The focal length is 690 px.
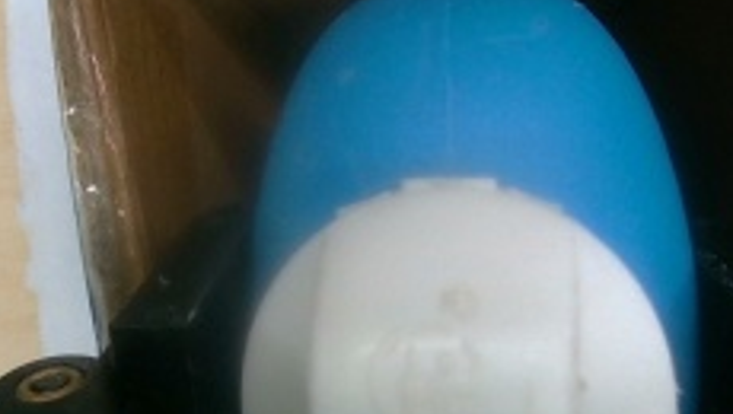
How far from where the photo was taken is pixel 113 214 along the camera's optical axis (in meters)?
0.082

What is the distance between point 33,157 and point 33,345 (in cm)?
7.5

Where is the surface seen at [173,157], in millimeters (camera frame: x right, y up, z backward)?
(-24, 6, -89)

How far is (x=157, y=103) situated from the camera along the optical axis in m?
0.103

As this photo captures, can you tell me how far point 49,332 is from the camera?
27.4 cm

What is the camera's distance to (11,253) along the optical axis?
279mm

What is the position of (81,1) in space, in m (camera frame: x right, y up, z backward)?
(-0.035, 0.025, -0.086)

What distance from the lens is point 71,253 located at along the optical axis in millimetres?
272

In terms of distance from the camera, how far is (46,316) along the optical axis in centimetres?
27.5

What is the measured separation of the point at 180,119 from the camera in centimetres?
10.8

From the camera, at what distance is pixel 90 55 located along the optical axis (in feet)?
0.288

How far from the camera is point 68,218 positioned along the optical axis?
10.66 inches

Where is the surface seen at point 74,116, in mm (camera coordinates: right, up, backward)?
(-37, 12, -89)
